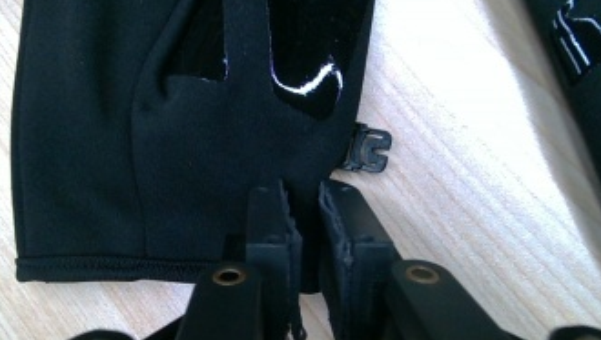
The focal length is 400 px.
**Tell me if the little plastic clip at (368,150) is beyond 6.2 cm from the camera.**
yes

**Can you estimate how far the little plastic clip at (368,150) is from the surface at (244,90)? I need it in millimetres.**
36 mm

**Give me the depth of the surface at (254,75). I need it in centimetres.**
8.5 cm

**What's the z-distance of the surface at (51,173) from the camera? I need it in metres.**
0.086 m

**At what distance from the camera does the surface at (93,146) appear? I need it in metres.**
0.086 m

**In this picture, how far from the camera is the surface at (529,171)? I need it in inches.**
4.4 in

